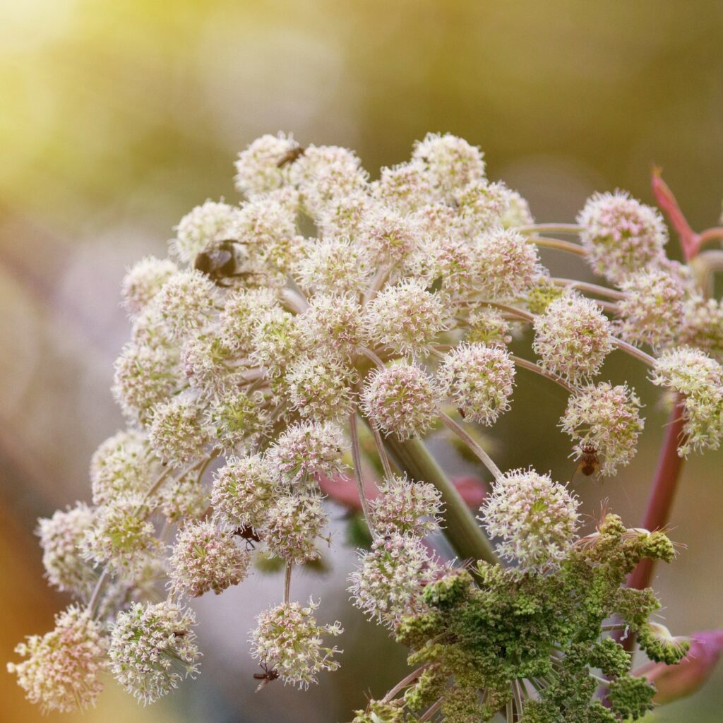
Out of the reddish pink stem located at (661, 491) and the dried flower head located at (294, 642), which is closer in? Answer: The dried flower head.
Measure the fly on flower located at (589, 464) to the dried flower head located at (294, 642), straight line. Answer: Approx. 6.5cm.
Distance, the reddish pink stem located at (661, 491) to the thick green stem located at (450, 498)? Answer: Approx. 5.2cm.
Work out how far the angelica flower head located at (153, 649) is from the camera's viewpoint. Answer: Approx. 19.4cm.
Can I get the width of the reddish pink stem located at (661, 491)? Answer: Approx. 0.5cm.
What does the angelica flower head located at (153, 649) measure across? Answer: Approx. 1.7cm.
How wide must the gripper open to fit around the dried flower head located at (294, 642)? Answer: Approx. 1.7cm.
